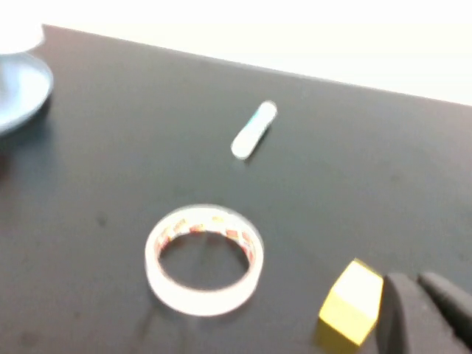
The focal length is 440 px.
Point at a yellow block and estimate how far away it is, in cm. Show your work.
Position in the image: (349, 309)
Edges: (336, 330), (375, 274)
Size in the image = sqrt((375 - 336)^2 + (330 - 274)^2) = 68 px
Actual size ≈ 5.0 cm
Depth = focal length * actual size / size in the image = 440 * 5.0 / 68 = 32.4 cm
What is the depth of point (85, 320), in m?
0.303
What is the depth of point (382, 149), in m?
0.516
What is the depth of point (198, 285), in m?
0.339
